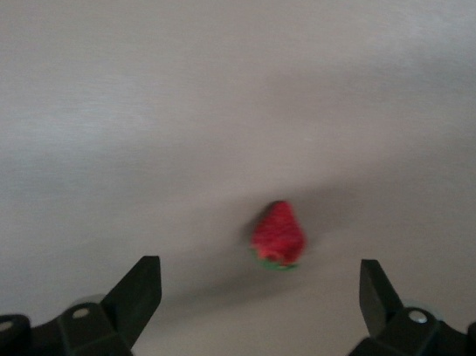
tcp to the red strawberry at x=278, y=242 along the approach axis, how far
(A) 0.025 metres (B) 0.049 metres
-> A
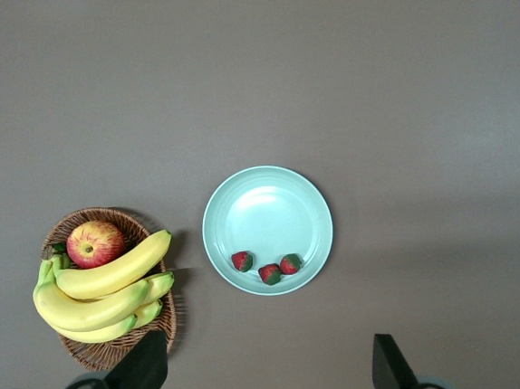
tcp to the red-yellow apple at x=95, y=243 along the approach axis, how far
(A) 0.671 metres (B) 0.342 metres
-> B
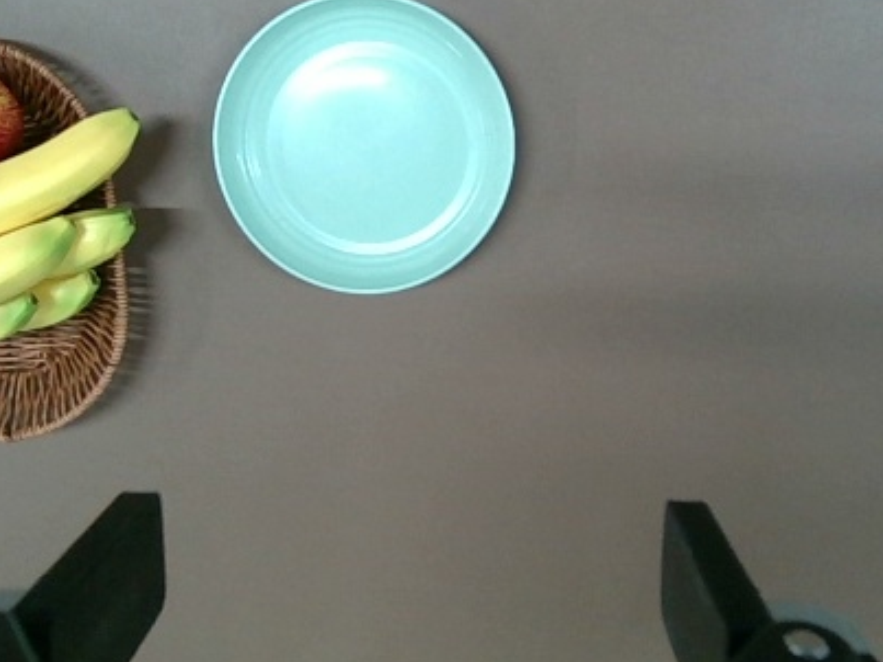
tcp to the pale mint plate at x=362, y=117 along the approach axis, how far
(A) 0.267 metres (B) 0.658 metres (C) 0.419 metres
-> C
